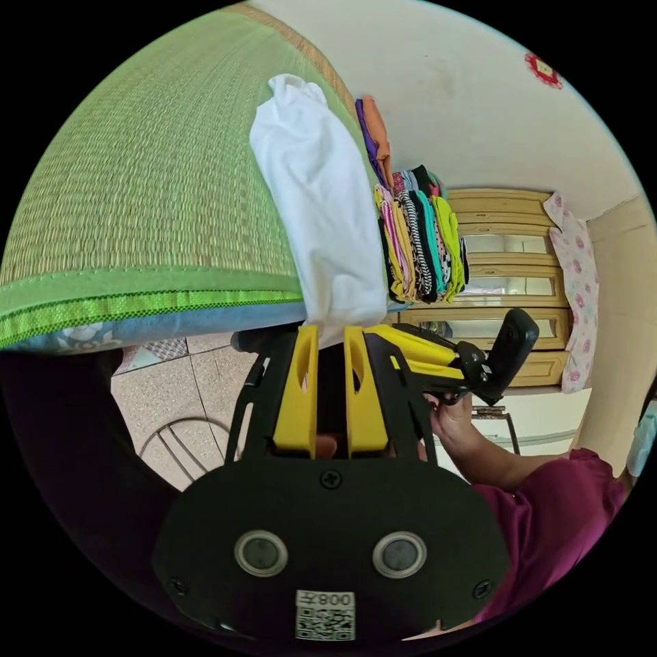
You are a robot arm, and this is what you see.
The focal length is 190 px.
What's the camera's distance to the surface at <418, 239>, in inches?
about 25.9 in
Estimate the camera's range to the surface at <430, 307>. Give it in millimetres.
about 1862 mm
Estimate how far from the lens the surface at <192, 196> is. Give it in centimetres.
about 10.6 cm
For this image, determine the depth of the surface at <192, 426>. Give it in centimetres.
about 69.5 cm
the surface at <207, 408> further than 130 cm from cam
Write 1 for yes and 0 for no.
0
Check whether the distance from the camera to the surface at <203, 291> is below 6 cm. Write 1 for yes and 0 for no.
0
